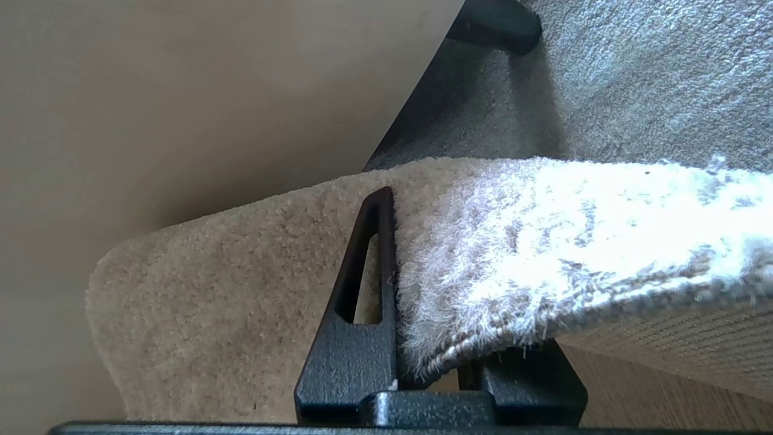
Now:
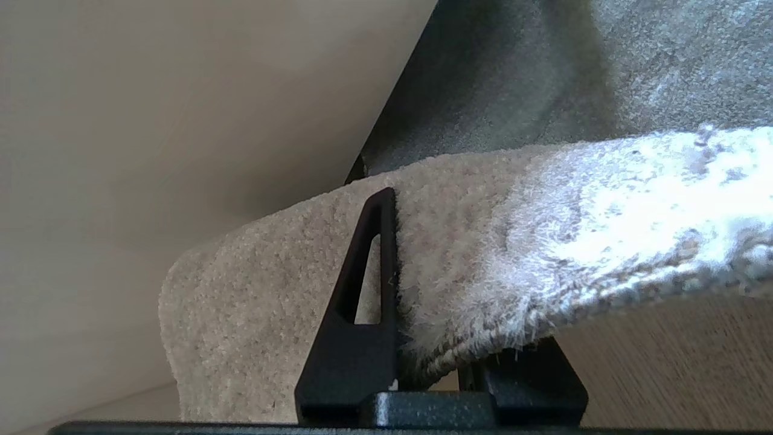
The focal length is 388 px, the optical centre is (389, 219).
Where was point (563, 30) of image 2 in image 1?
[533, 114]
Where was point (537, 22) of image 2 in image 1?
[511, 104]
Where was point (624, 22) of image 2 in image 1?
[583, 113]
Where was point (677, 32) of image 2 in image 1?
[625, 127]
